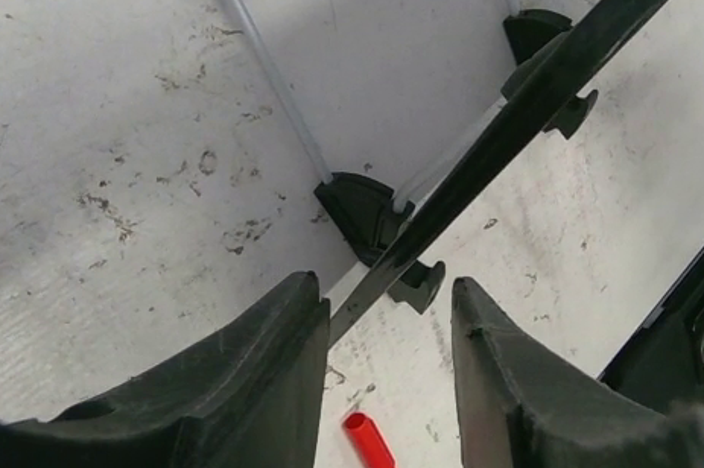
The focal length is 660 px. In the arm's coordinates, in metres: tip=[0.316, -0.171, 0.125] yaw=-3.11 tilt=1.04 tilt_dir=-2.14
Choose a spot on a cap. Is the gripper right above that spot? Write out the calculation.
Cap: pixel (370, 449)
Going straight down, the gripper lands at: (168, 236)
Gap right in the picture ≈ 0.089 m
Gap up in the picture ≈ -0.105 m
Picture right, in the arm's axes = (cos(yaw), sin(yaw)) = (cos(-3.11), sin(-3.11)) = (-1.000, -0.032)
Picture up, in the arm's axes = (-sin(yaw), cos(yaw)) = (0.032, -1.000)
Move = gap right · picture right + gap up · picture up = 0.089 · (-1.000, -0.032) + (-0.105) · (0.032, -1.000) = (-0.092, 0.102) m
New position = tip + move = (0.316, -0.171) + (-0.092, 0.102) = (0.224, -0.069) m
Length of the move = √((-0.092)² + 0.102²) = 0.137 m
Lined up (within 0.02 m)? 0.137 ≥ 0.02, so no
